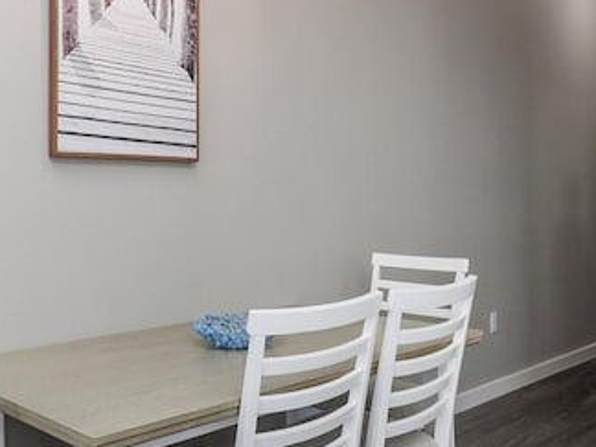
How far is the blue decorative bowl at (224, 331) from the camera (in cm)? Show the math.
Edge pixels: (193, 330), (247, 330)
Real size: about 15.4 cm
Size in the image = 247 - 193 = 54 px
Focal length: about 700 px
Distance = focal length * real size / size in the image = 700 * 15.4 / 54 = 199.6 cm
